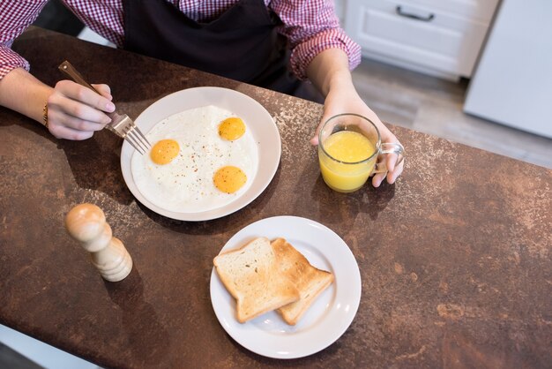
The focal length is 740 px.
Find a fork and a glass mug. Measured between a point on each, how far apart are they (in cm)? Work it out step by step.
Fork: pixel (116, 118), depth ≈ 112.5 cm
Glass mug: pixel (352, 152), depth ≈ 108.9 cm
Gap in the image plane ≈ 36.0 cm
Depth gap = 112.5 − 108.9 = 3.6 cm
Straight-line distance = √(gap in the image plane² + depth gap²) = √(36.0² + 3.6²) = 36.2 cm
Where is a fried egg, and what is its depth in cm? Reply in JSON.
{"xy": [197, 161], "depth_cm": 113.8}
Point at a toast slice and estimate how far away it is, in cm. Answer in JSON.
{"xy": [301, 279], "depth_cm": 100.2}
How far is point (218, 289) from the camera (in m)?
1.00
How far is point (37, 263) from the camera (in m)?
1.06
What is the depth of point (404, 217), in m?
1.07
